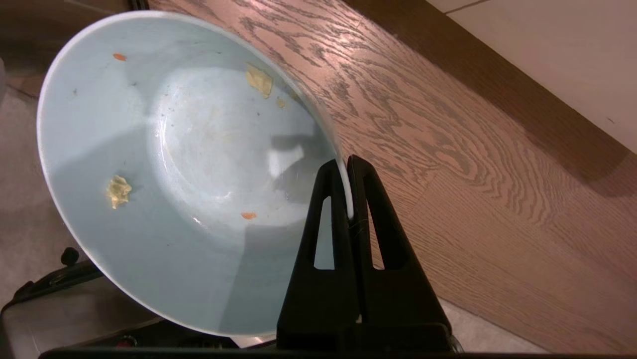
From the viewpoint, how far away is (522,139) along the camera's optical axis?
26.68 inches

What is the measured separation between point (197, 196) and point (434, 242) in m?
0.683

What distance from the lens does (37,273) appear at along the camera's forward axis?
68.8cm

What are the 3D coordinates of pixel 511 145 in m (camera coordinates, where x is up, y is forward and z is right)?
(0.079, 0.680, 0.408)

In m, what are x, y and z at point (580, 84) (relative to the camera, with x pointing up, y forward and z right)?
(0.137, 0.442, 0.363)

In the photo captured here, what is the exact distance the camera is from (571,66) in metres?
0.407

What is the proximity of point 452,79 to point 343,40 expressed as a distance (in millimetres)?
227

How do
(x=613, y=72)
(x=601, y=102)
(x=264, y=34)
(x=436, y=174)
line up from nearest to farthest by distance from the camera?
(x=613, y=72)
(x=601, y=102)
(x=264, y=34)
(x=436, y=174)

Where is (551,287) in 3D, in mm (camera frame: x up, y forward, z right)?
(-272, 826, 600)

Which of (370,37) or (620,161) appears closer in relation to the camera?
(370,37)

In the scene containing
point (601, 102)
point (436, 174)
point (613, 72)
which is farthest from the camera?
point (436, 174)

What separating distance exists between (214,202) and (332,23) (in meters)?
0.507

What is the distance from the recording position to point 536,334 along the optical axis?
88.3 centimetres

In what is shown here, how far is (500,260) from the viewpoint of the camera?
0.784 metres

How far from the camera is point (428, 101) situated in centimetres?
63.1

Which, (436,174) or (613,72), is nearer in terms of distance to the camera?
(613,72)

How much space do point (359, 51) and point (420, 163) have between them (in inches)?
10.21

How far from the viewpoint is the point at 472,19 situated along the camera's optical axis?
1.458 ft

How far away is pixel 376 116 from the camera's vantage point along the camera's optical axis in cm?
63.2

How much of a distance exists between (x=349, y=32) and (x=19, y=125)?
0.627 metres

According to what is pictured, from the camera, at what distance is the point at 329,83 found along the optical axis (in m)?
0.604

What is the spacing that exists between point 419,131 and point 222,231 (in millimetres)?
558

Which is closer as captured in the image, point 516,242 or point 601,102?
point 601,102
